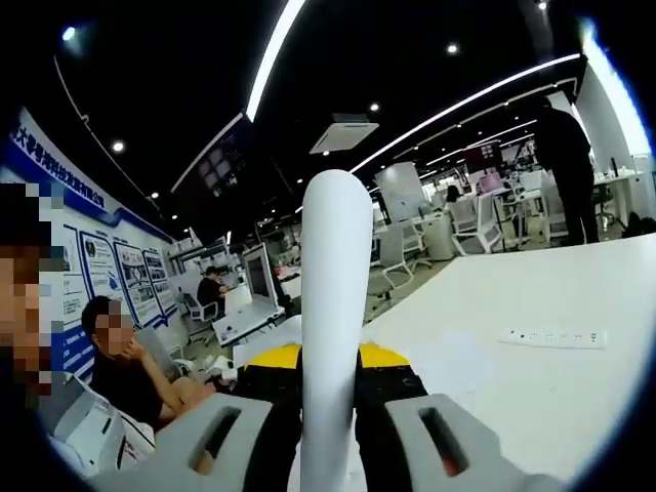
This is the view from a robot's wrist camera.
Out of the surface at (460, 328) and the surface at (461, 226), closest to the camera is the surface at (460, 328).
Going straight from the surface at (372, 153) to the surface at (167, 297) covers 5.21 m.
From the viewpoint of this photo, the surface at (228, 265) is 4.24 m away.
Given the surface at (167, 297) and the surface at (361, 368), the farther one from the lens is the surface at (167, 297).
